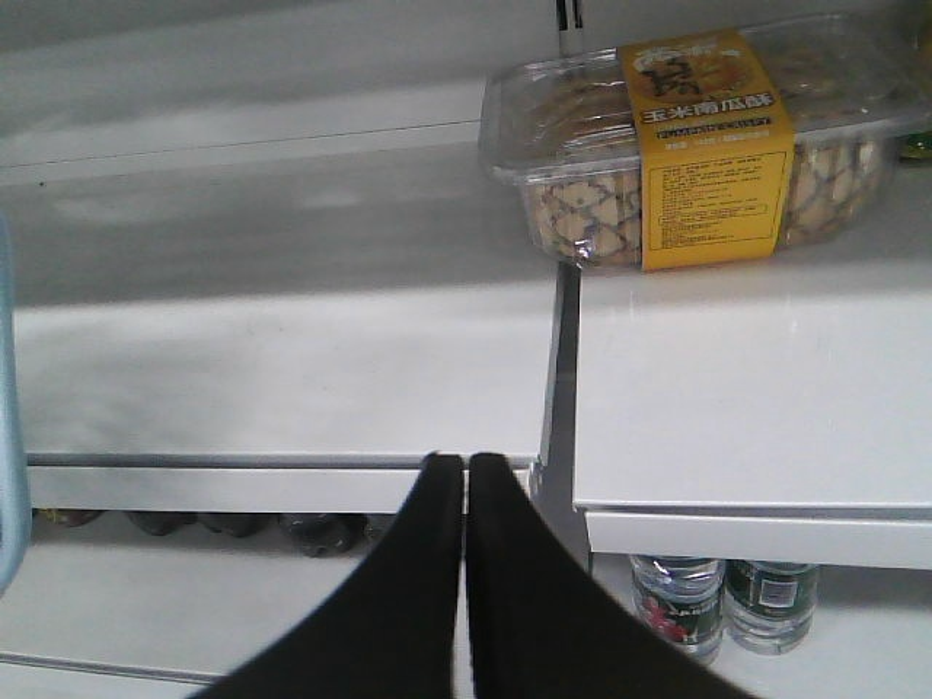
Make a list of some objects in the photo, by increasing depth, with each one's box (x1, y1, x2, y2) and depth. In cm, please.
clear plastic food container: [479, 15, 932, 268], 38.8 cm
clear plastic bottle: [631, 555, 725, 664], 44.3 cm
clear plastic bottle: [725, 561, 818, 655], 45.4 cm

